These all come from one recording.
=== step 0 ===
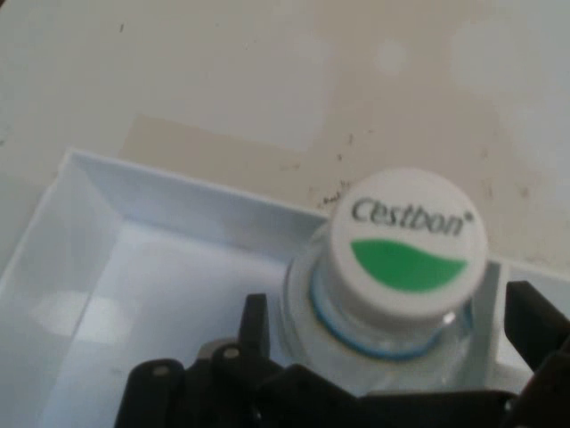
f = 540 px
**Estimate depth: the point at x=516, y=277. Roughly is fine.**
approx. 227 millimetres

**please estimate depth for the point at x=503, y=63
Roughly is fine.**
approx. 355 millimetres

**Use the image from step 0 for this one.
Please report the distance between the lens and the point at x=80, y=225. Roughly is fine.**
approx. 266 millimetres

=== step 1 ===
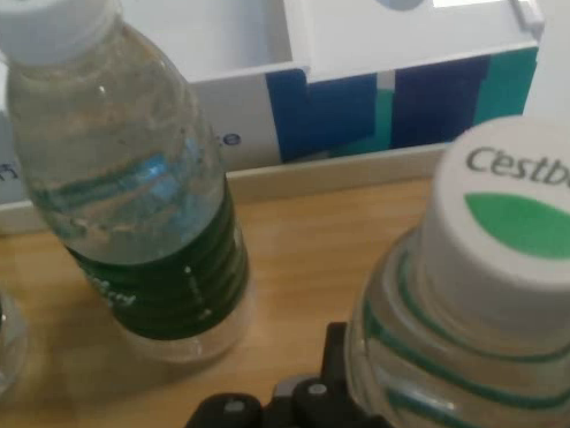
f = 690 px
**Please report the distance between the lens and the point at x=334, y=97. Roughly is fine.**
approx. 308 millimetres

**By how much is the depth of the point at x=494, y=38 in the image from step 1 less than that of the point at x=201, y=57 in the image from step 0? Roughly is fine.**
65 millimetres

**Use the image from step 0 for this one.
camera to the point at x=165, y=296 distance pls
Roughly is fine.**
approx. 294 millimetres

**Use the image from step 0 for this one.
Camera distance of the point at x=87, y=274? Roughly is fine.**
approx. 285 millimetres

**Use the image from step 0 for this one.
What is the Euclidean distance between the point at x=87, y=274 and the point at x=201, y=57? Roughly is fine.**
approx. 165 millimetres

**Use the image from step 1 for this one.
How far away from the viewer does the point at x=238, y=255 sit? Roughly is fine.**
approx. 272 millimetres

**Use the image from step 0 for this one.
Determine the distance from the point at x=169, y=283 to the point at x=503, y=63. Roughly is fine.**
approx. 254 millimetres

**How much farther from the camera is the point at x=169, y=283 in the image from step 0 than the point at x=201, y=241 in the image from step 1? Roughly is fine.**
58 millimetres

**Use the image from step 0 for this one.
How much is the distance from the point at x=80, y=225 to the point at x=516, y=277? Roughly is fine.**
approx. 202 millimetres

